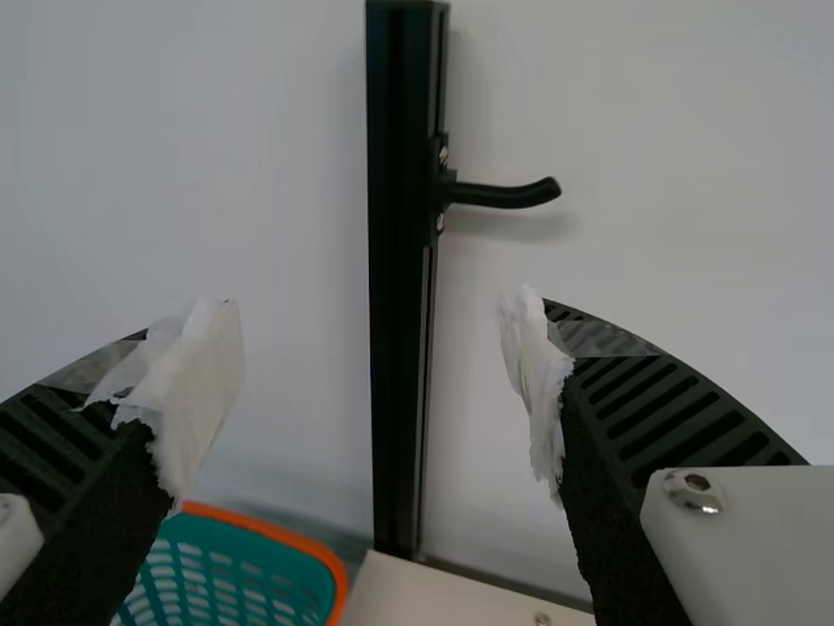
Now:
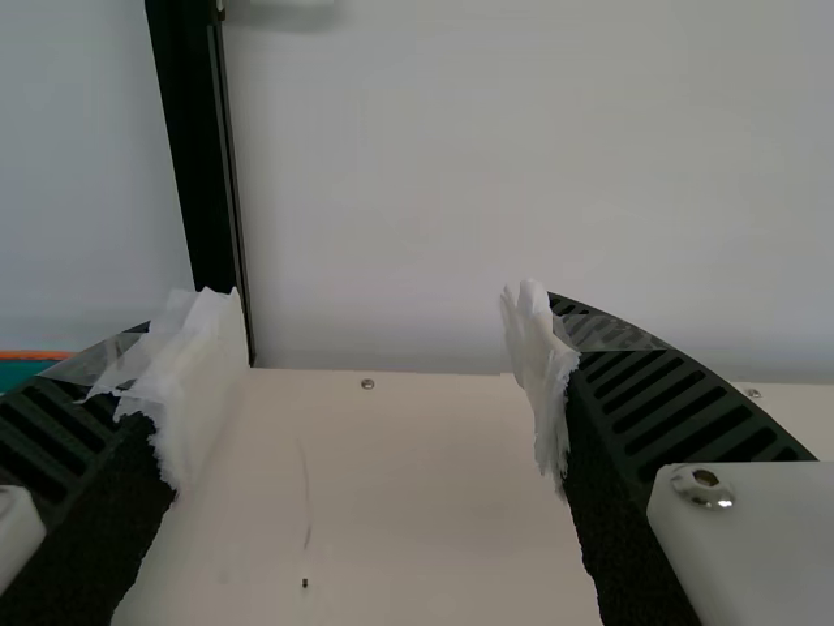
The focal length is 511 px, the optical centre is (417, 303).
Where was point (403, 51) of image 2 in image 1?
[640, 269]
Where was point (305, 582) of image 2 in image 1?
out of view
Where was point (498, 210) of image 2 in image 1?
hidden
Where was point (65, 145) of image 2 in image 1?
[281, 322]
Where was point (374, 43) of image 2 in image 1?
[605, 258]
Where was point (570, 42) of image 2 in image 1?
out of view
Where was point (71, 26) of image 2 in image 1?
[304, 227]
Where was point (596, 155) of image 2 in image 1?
out of view
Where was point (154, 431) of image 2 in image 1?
on the gripper
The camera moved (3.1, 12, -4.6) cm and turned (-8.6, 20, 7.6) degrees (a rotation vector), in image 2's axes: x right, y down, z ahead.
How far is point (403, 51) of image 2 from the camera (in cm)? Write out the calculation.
In image 1: (640, 269)
Lens distortion: small
Corrected for the turn = (640, 269) rotated by (8.6, -20, -7.6) degrees = (441, 180)
Shift in y = 180 - 51 = 129 px
Pixels from centre = 180 - 303 = -123 px
Depth = (focal length · move down - pixels from centre · move ahead) / shift = (511 · 12 - (-123) · (-4.6)) / 129 = (6132 - 565.8) / 129 = 5566.2 / 129 = 43.1 cm
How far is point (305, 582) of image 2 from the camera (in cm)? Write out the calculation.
In image 1: out of view, so can't triangulate
Estimated depth ≈ 37.7 cm
